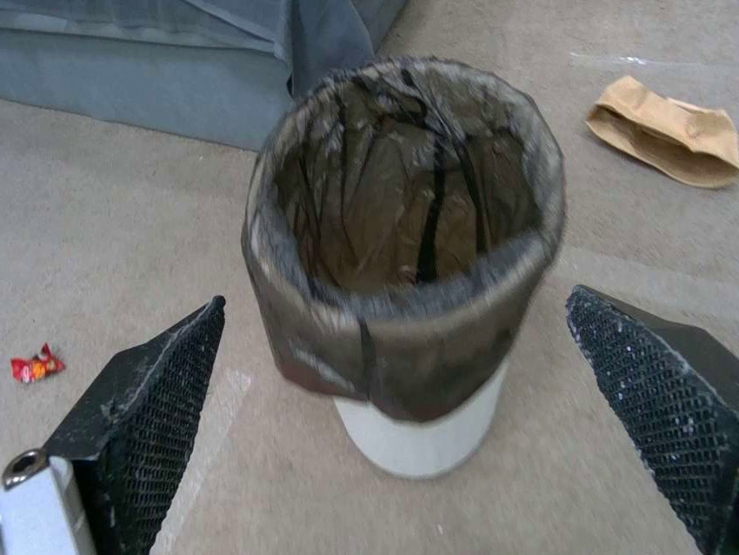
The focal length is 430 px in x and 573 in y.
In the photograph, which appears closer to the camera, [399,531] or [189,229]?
[399,531]

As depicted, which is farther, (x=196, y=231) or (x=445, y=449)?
(x=196, y=231)

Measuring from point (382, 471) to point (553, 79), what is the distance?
0.655m

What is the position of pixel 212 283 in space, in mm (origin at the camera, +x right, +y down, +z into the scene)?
(-247, 7, 655)

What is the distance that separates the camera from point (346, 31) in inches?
25.59

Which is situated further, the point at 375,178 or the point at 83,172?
the point at 83,172

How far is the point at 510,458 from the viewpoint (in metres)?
0.465

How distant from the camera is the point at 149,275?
0.685 metres

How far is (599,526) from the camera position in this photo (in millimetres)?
421

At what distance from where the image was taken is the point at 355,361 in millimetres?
293

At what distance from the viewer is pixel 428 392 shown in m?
0.310

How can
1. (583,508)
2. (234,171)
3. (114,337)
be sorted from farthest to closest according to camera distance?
1. (234,171)
2. (114,337)
3. (583,508)

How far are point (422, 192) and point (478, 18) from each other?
64.1 centimetres

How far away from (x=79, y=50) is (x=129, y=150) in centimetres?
17.6

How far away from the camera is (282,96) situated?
703 mm

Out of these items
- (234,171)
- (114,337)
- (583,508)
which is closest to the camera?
(583,508)

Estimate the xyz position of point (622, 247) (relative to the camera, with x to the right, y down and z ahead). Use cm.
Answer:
(35.1, -3.1, 58.8)

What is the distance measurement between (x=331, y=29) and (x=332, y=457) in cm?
46.0

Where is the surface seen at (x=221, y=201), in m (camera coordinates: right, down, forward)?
(-0.268, -0.102, 0.752)

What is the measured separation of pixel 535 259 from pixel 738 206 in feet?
1.756

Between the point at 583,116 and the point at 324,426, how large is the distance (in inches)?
23.67

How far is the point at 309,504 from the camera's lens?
0.467m

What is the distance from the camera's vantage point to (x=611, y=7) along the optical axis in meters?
0.910
